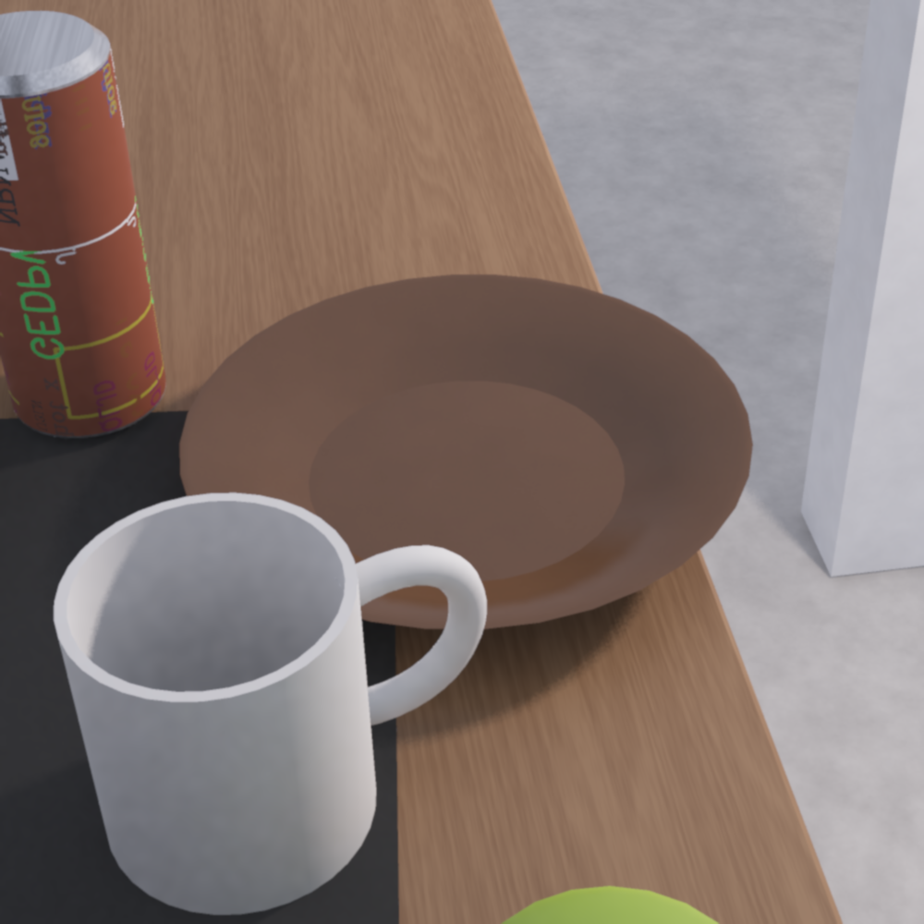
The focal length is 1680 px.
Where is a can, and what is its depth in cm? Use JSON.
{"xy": [70, 237], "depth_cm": 51.6}
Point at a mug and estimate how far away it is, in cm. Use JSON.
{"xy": [263, 747], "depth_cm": 38.3}
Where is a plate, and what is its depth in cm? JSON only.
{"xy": [483, 437], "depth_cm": 55.8}
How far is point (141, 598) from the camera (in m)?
0.43
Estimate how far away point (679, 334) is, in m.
0.57
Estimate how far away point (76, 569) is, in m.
0.40
